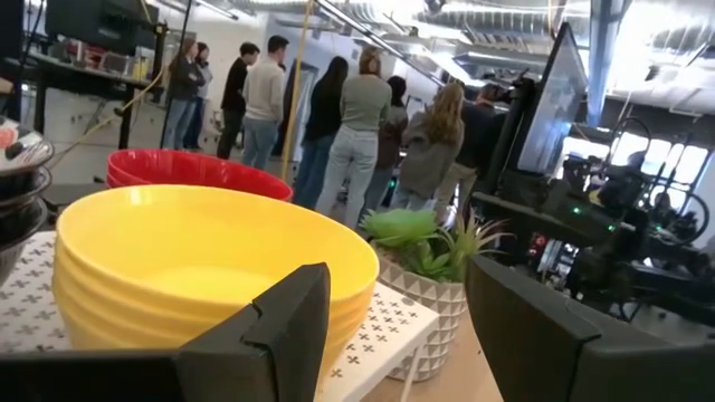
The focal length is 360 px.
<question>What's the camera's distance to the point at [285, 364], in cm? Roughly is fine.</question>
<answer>7</answer>
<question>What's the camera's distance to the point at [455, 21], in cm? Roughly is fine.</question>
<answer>404</answer>
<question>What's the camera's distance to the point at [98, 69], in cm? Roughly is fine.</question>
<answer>228</answer>
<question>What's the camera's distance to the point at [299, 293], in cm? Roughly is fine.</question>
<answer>8</answer>
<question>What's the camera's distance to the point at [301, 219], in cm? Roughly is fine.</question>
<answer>19</answer>
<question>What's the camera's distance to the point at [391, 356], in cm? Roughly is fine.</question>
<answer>20</answer>
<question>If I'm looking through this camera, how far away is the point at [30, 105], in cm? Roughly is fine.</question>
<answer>223</answer>
